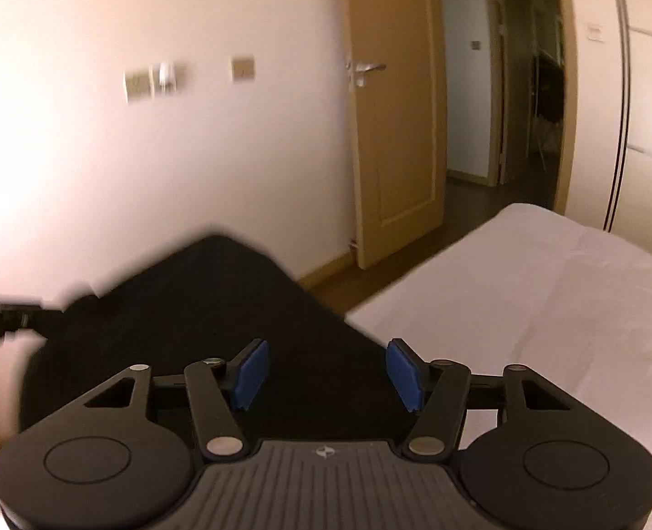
closer to camera (the spot at pixel (179, 128) vs the spot at pixel (604, 296)): The spot at pixel (604, 296)
the spot at pixel (217, 186) distance from viewpoint: 1.221 metres
depth margin the spot at pixel (494, 159) over the spot at pixel (593, 295): 2.204 metres
which farther the spot at pixel (489, 42) vs the spot at pixel (601, 351): The spot at pixel (489, 42)
the spot at pixel (494, 159) to the spot at pixel (217, 186) dist: 2.611 metres
d(the spot at pixel (601, 351), the spot at pixel (604, 296)): 0.205 metres
